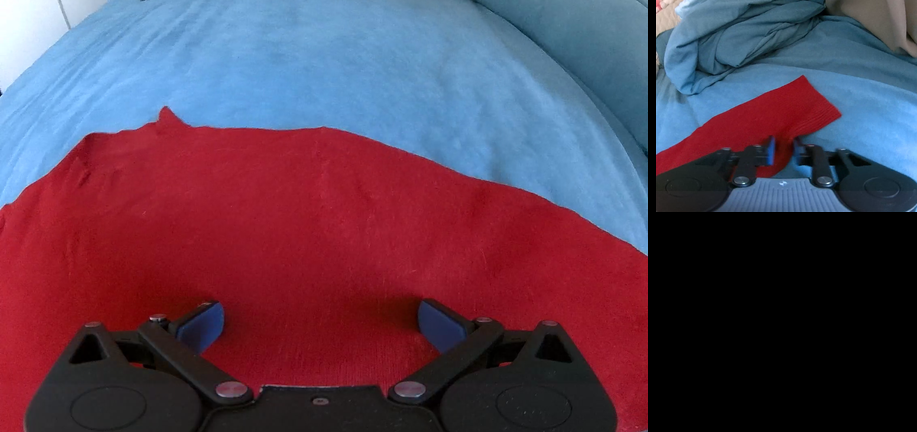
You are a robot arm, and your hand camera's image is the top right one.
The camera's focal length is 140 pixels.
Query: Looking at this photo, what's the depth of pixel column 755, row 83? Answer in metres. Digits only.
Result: 0.207
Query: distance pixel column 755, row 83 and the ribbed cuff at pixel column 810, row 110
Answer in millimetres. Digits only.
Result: 105
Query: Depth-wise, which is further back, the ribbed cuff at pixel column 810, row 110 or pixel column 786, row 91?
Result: pixel column 786, row 91
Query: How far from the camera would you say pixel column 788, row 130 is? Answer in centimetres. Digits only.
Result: 13.0
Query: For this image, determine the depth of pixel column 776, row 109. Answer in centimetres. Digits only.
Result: 15.7
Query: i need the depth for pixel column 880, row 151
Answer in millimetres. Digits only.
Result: 105
